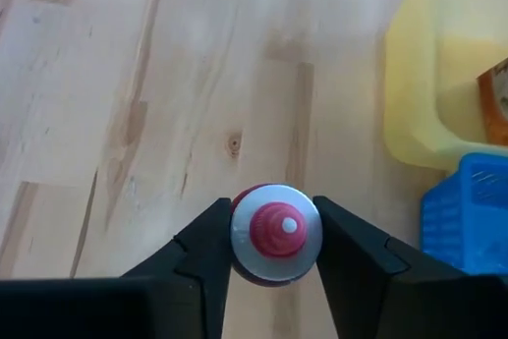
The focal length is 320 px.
[request] In a horizontally flipped, selfie-style version of this photo, is the yellow tray seen at (462, 25) on the right or left?
[reply] left
[request] After a top-bottom mirror of this image, would the part of the yellow tray seen at (462, 25) sit in the left or right half?
[reply] right
